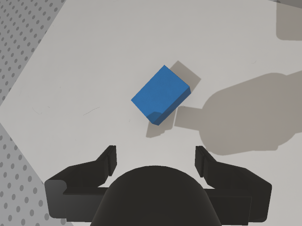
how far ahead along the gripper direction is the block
29 mm

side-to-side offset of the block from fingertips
6 mm right

